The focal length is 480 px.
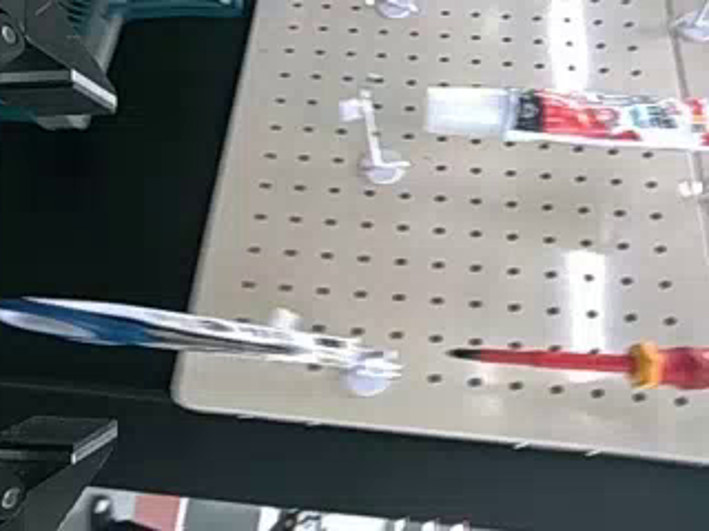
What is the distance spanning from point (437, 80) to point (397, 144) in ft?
0.274

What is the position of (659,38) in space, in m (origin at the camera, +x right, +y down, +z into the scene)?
(0.293, -0.220, 0.470)

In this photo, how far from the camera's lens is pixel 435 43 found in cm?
47.8

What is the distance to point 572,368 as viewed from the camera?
0.298 m

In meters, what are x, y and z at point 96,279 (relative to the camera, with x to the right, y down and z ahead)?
(-0.230, 0.013, 0.419)

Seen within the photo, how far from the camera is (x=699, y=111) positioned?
0.322 meters

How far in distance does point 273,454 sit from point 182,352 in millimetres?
104

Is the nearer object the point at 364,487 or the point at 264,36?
the point at 364,487

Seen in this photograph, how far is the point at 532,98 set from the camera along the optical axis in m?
0.325

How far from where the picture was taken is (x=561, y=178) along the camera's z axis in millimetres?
428

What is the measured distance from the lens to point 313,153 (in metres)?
0.431

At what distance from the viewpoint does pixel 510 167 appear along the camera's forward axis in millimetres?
431

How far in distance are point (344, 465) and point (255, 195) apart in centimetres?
23.1

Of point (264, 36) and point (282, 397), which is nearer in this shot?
point (282, 397)

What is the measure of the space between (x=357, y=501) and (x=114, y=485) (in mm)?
182

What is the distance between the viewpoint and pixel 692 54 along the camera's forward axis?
45.9cm

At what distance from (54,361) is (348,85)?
360mm

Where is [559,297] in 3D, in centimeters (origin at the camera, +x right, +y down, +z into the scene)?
(16.3, 2.6, 38.9)

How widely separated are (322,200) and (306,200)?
13 millimetres

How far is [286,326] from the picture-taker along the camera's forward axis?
288 mm
